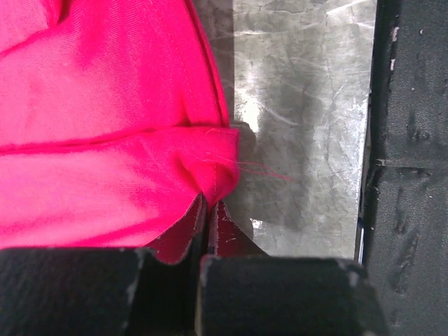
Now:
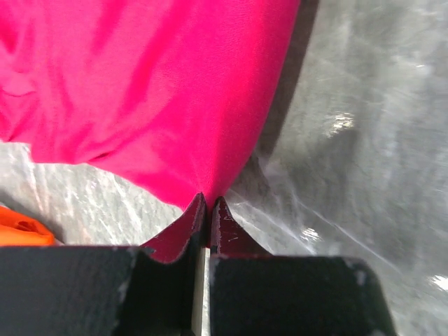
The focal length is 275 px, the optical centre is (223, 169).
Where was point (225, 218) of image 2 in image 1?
on the gripper
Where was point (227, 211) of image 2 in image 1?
on the gripper
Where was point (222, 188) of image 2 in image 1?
moved
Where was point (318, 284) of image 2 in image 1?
on the gripper
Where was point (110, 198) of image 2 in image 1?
out of view
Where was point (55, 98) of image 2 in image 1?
out of view
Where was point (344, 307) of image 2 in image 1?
on the gripper
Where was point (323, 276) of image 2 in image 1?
on the gripper
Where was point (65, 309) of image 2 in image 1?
on the gripper
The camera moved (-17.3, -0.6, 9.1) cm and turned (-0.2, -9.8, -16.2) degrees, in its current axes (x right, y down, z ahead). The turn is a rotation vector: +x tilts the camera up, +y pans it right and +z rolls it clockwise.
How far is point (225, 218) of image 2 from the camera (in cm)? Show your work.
In image 1: it moves with the camera, so can't triangulate
Depth ≈ 10.7 cm
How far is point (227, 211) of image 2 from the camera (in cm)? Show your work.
In image 1: it moves with the camera, so can't triangulate
Depth ≈ 11.8 cm
